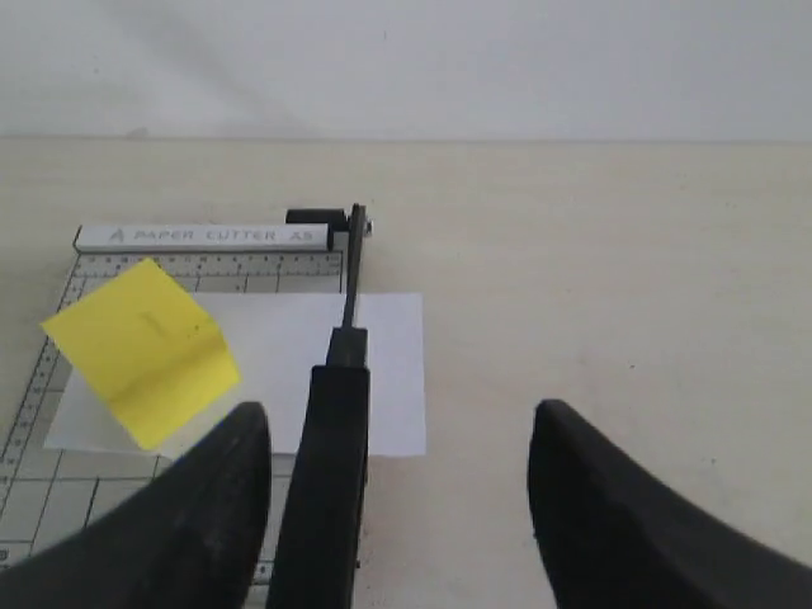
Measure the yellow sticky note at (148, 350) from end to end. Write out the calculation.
True size ≈ 8.4 cm
Edge pixels: (99, 287), (198, 413)
Size in pixels = √((198 − 99)² + (413 − 287)²) = 160 px
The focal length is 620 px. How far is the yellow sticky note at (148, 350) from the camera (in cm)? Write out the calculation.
Depth = focal length × true size / size in pixels = 620 × 8.4 / 160 = 32.5 cm
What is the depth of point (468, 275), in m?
0.463
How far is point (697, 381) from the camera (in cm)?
40.7
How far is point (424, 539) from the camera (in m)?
0.343
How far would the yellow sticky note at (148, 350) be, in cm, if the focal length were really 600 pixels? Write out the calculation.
Depth = focal length × true size / size in pixels = 600 × 8.4 / 160 = 31.5 cm
